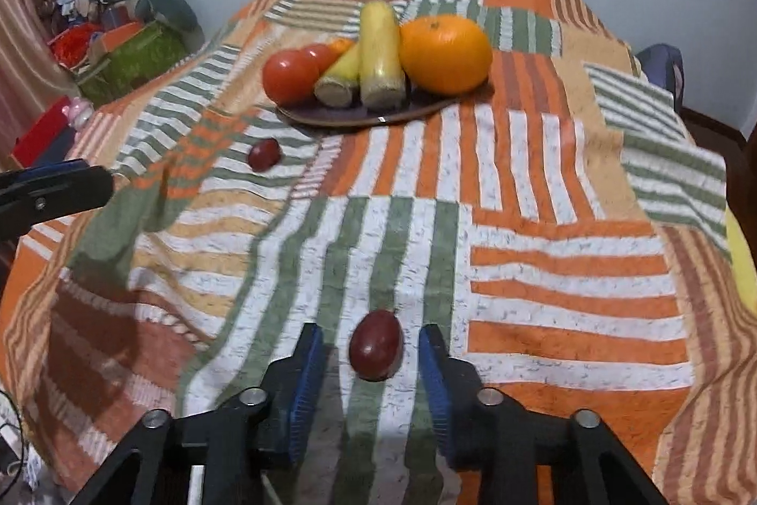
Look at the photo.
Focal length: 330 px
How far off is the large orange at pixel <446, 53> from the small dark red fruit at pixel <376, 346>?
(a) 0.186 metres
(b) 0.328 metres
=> a
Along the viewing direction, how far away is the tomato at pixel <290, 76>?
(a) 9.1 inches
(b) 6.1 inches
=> a
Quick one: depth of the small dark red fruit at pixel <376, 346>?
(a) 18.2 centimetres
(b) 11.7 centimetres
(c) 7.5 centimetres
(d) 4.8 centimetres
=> b
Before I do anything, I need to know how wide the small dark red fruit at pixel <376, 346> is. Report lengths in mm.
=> 20 millimetres
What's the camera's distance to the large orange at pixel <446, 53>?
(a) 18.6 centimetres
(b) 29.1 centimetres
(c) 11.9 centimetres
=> a
